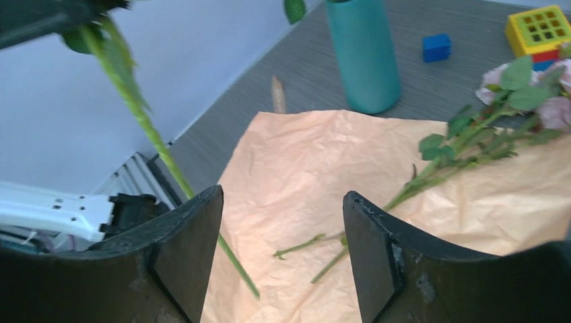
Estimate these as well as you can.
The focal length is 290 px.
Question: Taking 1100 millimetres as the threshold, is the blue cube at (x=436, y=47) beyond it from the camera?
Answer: No.

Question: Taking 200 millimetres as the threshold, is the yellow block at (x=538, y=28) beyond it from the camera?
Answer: Yes.

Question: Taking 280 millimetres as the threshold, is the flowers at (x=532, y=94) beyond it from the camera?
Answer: Yes.

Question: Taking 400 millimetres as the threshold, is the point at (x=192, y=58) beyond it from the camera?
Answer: Yes.

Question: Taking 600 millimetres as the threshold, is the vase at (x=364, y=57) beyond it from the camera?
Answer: No.

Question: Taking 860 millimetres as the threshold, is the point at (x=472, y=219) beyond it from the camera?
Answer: No.

